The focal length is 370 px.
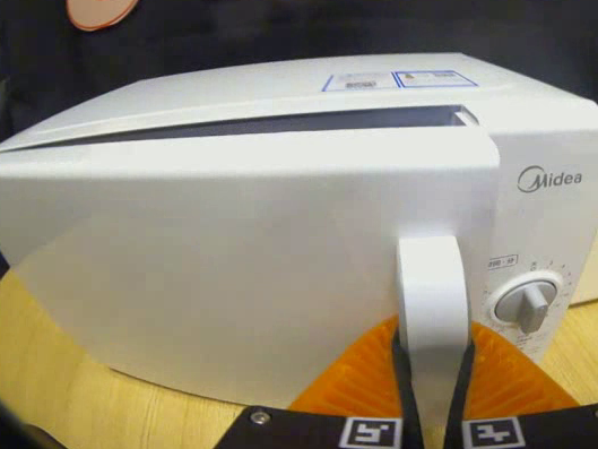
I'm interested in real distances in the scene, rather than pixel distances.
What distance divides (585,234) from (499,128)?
0.09 m

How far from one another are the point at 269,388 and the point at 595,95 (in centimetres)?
72.7

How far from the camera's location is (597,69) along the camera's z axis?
0.45 meters

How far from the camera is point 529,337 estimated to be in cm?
19.1

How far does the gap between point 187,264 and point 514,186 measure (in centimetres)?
14.2

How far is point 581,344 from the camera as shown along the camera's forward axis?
250mm

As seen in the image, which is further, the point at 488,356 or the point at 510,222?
the point at 510,222

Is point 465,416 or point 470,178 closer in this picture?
point 465,416

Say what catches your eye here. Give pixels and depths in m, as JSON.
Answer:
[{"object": "white microwave", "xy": [236, 245], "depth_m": 0.141}]

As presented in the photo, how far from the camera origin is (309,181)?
11.8 centimetres

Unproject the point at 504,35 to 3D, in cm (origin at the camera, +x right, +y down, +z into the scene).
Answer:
(31.5, -35.2, 45.6)

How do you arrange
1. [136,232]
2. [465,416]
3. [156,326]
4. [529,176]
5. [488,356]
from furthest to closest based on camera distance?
[156,326]
[136,232]
[529,176]
[488,356]
[465,416]

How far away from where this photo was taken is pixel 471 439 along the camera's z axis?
0.209 feet

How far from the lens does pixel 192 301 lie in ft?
0.56

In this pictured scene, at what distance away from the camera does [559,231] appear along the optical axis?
0.466 ft

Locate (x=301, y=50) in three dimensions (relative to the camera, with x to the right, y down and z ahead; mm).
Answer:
(-14, -316, 543)

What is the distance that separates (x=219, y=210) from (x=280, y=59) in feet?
1.71

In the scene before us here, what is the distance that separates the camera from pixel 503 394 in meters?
0.08
